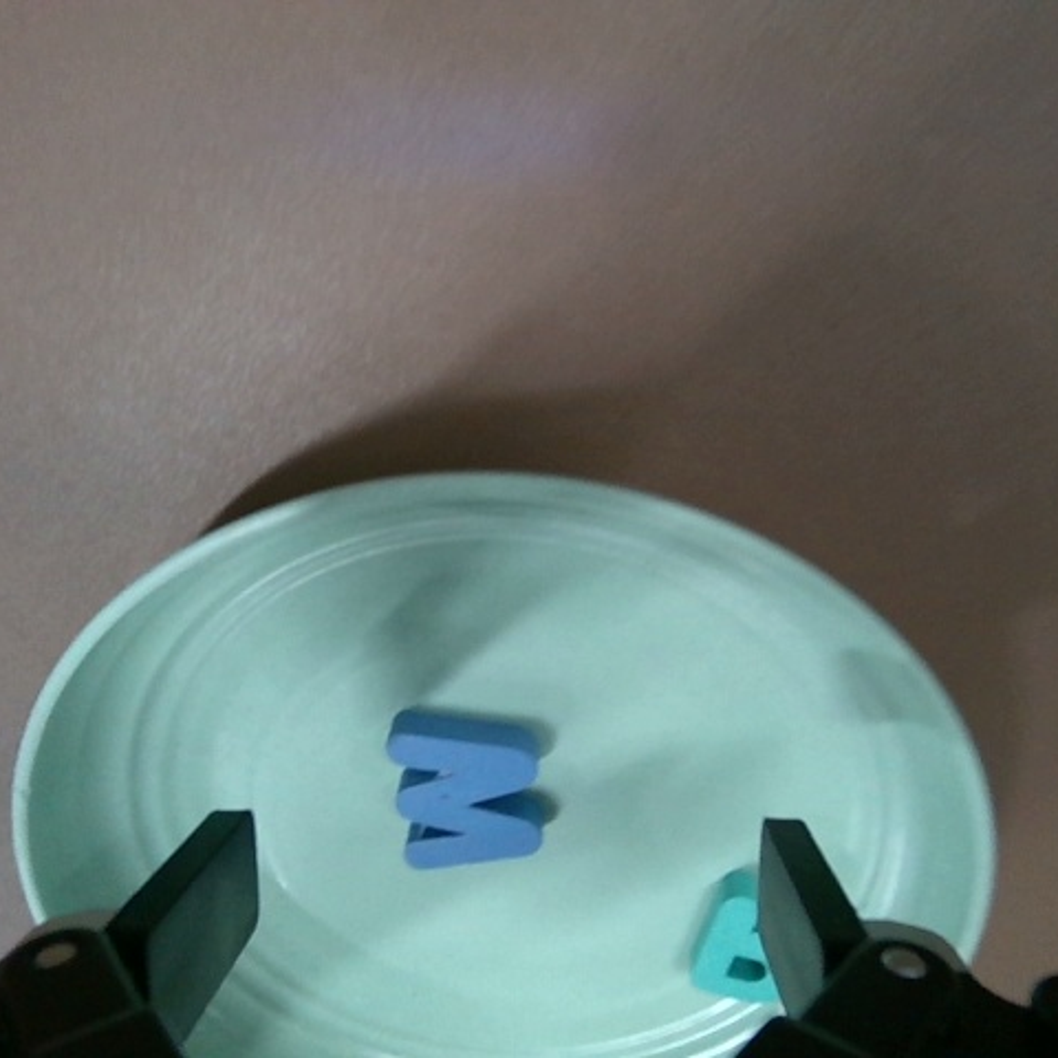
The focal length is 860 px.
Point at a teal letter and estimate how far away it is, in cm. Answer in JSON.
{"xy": [735, 942], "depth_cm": 20.1}
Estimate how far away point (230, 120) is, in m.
0.138
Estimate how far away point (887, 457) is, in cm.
16.0
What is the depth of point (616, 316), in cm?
15.0
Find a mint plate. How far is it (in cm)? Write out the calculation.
Location: (274, 640)
Edge pixels: (16, 765), (979, 765)
Apparent span = 979 - 16 = 963 px
Actual span ≈ 18.0 cm
Distance from the camera = focal length * actual span / apparent span = 860 * 18.0 / 963 = 16.1 cm
